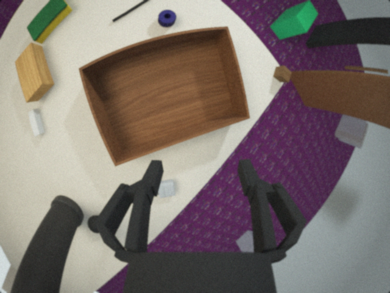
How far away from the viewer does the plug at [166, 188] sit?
27.6 cm
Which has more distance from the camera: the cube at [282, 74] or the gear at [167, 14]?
The cube
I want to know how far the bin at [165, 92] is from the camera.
23.2 cm
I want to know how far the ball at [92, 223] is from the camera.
23.7 cm
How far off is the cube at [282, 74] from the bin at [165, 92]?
23.6 cm
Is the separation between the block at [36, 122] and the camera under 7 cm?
Nope
